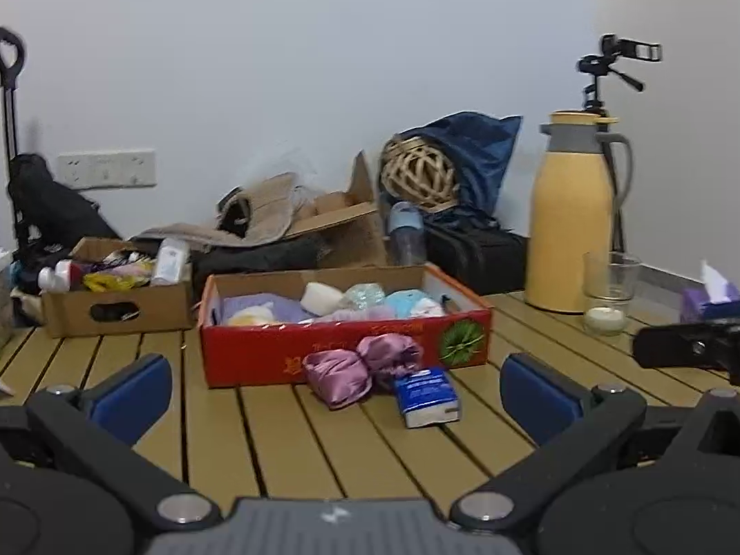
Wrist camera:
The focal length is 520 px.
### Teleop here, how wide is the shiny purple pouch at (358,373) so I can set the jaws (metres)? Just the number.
0.062

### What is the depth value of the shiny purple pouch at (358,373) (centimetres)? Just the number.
49.9

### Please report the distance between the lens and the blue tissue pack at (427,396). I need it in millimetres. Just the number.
473

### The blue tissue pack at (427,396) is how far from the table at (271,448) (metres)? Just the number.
0.155

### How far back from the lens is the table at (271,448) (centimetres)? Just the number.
42.2

